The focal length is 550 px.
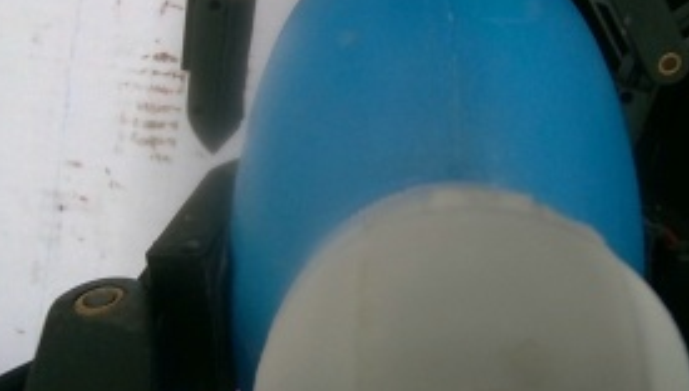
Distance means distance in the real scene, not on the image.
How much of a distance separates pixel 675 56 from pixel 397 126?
0.09 metres

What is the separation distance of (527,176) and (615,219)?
1.6 centimetres

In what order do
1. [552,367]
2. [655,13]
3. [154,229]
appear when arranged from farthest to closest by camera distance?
1. [154,229]
2. [655,13]
3. [552,367]

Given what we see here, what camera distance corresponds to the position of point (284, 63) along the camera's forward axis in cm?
7.6

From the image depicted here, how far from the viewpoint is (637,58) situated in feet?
0.41

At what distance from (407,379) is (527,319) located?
1.3 cm

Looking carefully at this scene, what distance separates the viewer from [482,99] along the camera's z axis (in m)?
0.07

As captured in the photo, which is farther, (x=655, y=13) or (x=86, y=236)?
(x=86, y=236)

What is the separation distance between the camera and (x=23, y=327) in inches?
15.34

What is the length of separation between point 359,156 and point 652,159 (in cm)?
44.5

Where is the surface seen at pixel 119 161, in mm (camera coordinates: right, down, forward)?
(-151, -23, 368)

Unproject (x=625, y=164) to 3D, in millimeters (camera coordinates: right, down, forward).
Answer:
(38, -4, 73)

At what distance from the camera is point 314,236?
68mm

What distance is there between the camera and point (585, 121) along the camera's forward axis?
2.68 inches

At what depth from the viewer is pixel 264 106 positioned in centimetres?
7.7

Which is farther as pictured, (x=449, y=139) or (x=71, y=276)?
(x=71, y=276)

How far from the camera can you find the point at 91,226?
37.5cm

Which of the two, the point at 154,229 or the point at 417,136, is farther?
the point at 154,229

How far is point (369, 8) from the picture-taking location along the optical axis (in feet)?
0.23

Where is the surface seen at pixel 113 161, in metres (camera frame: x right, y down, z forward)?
(-0.154, -0.023, 0.368)

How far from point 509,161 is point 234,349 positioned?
47 millimetres

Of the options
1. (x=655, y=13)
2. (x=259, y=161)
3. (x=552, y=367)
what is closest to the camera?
(x=552, y=367)
